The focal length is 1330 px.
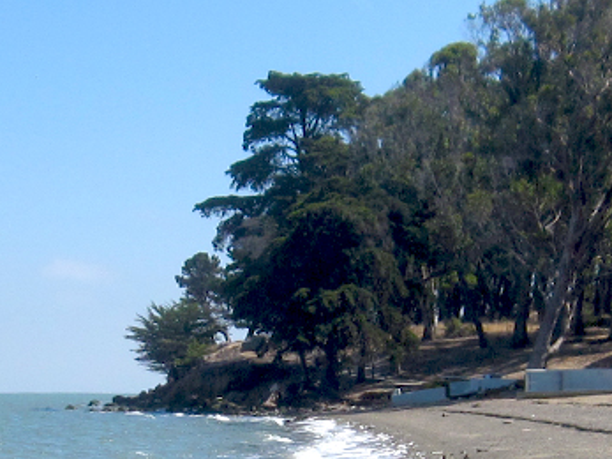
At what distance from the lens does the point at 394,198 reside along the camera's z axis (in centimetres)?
6561

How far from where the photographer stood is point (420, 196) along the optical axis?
216 ft

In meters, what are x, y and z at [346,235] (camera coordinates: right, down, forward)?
(1.98, 0.31, 63.39)

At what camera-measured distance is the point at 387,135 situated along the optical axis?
71.2 metres

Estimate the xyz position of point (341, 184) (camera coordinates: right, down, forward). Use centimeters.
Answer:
(181, -222, 6656)

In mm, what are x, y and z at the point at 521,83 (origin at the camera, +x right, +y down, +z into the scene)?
(8505, -5714, 52391)

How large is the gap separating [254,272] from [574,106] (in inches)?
850

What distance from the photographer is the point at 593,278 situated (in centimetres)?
6521

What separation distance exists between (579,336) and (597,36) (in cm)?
2068

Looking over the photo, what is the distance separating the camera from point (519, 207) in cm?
5454

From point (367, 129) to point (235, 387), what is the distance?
55.1ft

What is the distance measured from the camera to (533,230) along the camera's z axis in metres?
55.0

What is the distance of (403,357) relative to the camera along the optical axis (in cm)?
6573

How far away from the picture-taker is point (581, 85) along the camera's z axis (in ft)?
165

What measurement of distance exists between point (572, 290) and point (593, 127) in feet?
51.4

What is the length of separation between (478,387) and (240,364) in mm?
23710

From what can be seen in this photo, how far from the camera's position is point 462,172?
61.1 metres
